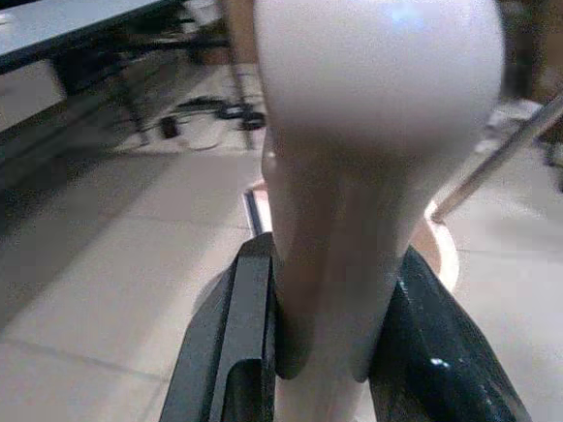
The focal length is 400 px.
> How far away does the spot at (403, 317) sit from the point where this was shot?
Approx. 0.064 meters
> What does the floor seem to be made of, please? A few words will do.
Pale tiles
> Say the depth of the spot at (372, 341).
Approx. 0.069 meters
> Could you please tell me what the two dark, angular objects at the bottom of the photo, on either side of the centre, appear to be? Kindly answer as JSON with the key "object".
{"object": "gripper fingers"}
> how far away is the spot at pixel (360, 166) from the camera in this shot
Approx. 0.054 meters
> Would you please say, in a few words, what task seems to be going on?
Gripping a pale, rounded-end object
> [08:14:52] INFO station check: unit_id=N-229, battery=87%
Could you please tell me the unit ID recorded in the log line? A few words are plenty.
N-229
